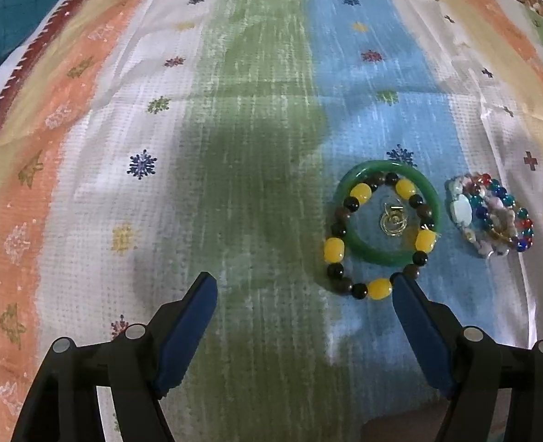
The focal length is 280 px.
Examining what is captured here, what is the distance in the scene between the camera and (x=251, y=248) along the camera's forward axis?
0.540 ft

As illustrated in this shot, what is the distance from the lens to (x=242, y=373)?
0.137 meters

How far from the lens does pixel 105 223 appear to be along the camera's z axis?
0.552 ft

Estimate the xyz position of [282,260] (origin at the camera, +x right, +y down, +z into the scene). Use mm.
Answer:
(6, 23, 162)

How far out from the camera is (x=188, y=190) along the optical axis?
17.9 cm

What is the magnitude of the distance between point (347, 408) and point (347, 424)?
0.037 feet

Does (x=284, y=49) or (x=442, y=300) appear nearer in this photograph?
(x=442, y=300)

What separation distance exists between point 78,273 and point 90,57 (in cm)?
25.0

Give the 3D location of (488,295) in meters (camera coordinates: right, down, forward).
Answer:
(0.144, 0.054, 0.145)

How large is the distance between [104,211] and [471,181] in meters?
0.264

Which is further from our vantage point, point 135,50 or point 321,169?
point 135,50

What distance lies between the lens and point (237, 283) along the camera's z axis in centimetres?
15.6

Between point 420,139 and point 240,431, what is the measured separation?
0.230 meters

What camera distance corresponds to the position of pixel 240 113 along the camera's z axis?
0.201m

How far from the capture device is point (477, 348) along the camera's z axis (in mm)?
57

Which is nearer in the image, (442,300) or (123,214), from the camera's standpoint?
(442,300)

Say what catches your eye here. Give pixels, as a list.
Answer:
- teal cloth (1, 39)
- green bangle (431, 196)

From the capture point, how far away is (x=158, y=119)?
0.200m
